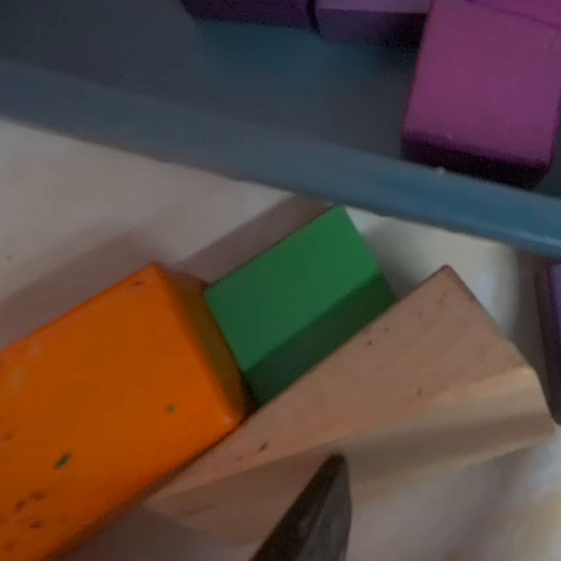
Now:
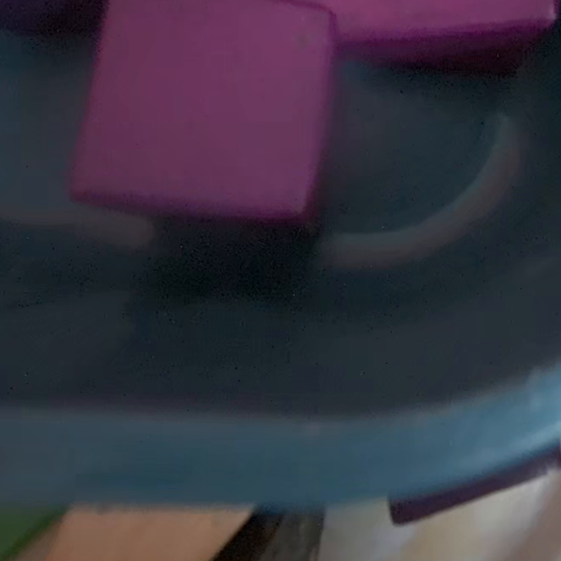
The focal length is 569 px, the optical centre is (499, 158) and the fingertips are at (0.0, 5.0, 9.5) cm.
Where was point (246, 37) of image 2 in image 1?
[515, 44]
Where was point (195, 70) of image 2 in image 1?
[482, 62]
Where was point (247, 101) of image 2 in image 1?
[515, 85]
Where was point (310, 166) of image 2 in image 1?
[552, 134]
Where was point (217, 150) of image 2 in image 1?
[495, 115]
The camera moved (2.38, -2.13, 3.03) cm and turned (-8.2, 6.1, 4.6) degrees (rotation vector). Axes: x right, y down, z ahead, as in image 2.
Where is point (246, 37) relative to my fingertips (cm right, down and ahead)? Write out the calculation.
In image 1: (515, 44)
Lens distortion: small
With the camera's turn undone = (515, 44) rotated by (8.2, -6.1, -4.6) degrees = (441, -43)
Disparity in x = 441 − 246 = 195 px
Pixels from centre = 441 − 499 = -58 px
Depth = (focal length × move right − pixels from centre × move ahead) ÷ disparity = (569 × 2.38 − (-58) × 3.03) ÷ 195 = (1354.22 − (-175.74)) ÷ 195 = 1529.96 ÷ 195 = 7.8 cm
Right of the camera = (x − centre x) × depth ÷ focal length = (246 − 499) × 7.8 ÷ 569 = -3.5 cm
Down from the camera = (y − centre y) × depth ÷ focal length = (37 − 158) × 7.8 ÷ 569 = -1.7 cm
Offset = (right, down, depth) − fingertips = (-3.5, -1.7, 7.8) − (0.0, 5.0, 9.5) = (-3.5, -6.7, -1.7) cm
Between the fingers? no
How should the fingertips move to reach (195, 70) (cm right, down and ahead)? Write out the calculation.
In image 1: (482, 62)
Lens distortion: small
With the camera's turn undone = (482, 62) rotated by (8.2, -6.1, -4.6) degrees = (408, -22)
Disparity in x = 408 − 195 = 213 px
Pixels from centre = 408 − 499 = -91 px
Depth = (focal length × move right − pixels from centre × move ahead) ÷ disparity = (569 × 2.38 − (-91) × 3.03) ÷ 213 = (1354.22 − (-275.73)) ÷ 213 = 1629.95 ÷ 213 = 7.7 cm
Right of the camera = (x − centre x) × depth ÷ focal length = (195 − 499) × 7.7 ÷ 569 = -4.1 cm
Down from the camera = (y − centre y) × depth ÷ focal length = (70 − 158) × 7.7 ÷ 569 = -1.2 cm
Offset = (right, down, depth) − fingertips = (-4.1, -1.2, 7.7) − (0.0, 5.0, 9.5) = (-4.1, -6.2, -1.8) cm
Between the fingers? no
